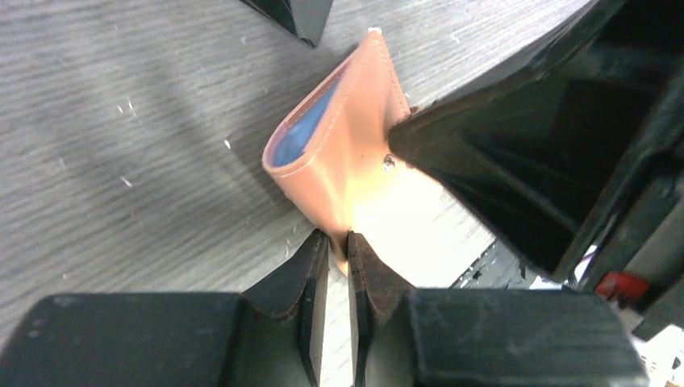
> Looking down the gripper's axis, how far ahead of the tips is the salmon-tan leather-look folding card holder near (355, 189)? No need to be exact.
7 millimeters
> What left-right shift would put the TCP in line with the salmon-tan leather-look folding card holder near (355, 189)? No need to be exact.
Right by 8 millimeters
